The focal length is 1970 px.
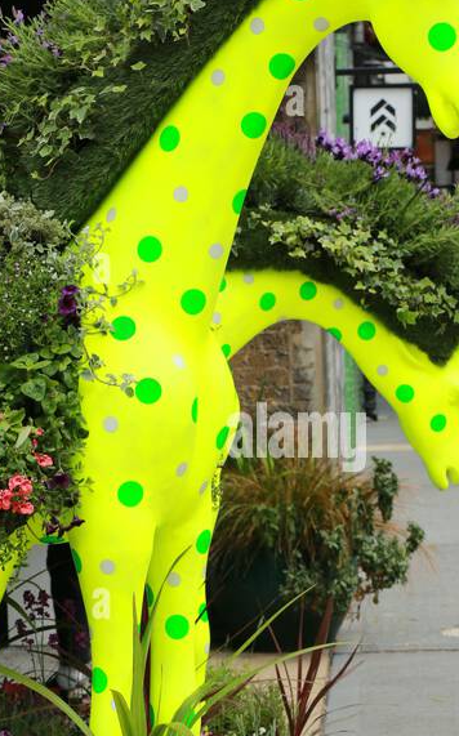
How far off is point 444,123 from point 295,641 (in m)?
5.03

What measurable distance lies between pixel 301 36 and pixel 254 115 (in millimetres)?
224

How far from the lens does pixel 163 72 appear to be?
4.93 metres

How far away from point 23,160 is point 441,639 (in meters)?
5.77

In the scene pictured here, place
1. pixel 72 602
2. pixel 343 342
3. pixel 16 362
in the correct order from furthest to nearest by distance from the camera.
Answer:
1. pixel 72 602
2. pixel 343 342
3. pixel 16 362

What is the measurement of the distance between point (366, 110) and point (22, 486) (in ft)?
49.5

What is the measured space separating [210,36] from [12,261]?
75cm

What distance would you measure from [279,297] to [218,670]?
5.51 ft

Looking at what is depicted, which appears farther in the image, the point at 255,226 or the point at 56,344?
the point at 255,226

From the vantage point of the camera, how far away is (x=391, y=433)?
21.7 m

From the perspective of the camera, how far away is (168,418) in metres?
4.78

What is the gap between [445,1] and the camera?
185 inches

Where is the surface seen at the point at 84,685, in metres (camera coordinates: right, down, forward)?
(-0.46, 1.00, 6.16)

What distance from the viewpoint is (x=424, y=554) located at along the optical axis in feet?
36.5

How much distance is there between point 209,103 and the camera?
493 cm

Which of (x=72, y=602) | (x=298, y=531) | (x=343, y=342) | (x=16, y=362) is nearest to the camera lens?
(x=16, y=362)

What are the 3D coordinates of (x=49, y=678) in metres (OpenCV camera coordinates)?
(-0.64, 1.10, 6.96)

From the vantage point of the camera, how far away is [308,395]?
9958 mm

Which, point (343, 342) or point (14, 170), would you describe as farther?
point (343, 342)

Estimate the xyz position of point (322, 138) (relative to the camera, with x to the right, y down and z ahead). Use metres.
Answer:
(0.37, -0.90, 7.85)

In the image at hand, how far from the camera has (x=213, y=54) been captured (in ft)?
16.1

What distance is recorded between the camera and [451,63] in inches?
185

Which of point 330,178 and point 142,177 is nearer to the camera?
point 142,177
